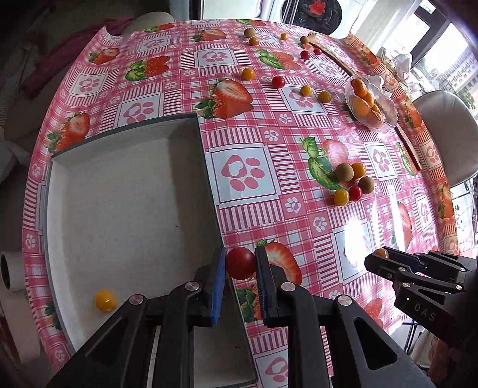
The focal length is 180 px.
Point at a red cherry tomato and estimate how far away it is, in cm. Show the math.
Location: (240, 262)
Edge pixels: (240, 246), (240, 280)
Size in pixels = 280 − 246 = 34 px
True size ≈ 2.2 cm
Distance = focal length × true size ÷ size in pixels = 180 × 2.2 ÷ 34 = 11.6 cm
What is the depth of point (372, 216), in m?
0.218
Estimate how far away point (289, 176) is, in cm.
21.3
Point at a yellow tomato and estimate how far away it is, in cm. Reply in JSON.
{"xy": [105, 300], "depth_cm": 12.6}
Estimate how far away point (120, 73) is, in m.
0.228
